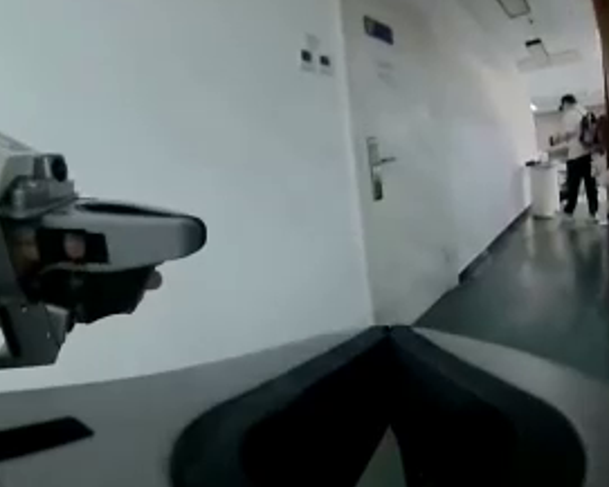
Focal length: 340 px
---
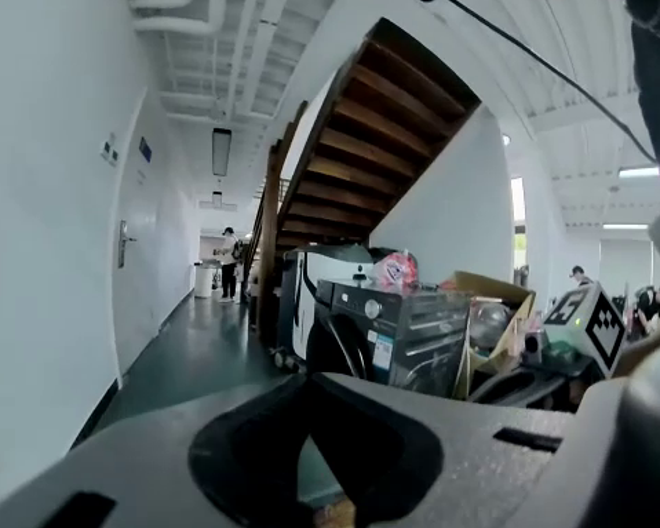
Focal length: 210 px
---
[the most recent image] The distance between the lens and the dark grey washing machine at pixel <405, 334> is 2.1 ft.
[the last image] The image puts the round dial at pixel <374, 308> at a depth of 2.3 ft.
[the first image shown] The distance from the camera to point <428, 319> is 6.8 ft.
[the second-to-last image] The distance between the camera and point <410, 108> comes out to 6.4 ft.
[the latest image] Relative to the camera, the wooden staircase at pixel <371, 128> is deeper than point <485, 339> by 1.5 ft.
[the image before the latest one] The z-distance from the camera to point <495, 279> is 8.0 ft.
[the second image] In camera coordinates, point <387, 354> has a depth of 2.1 ft.
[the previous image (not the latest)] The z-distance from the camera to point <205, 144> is 3.6 ft.
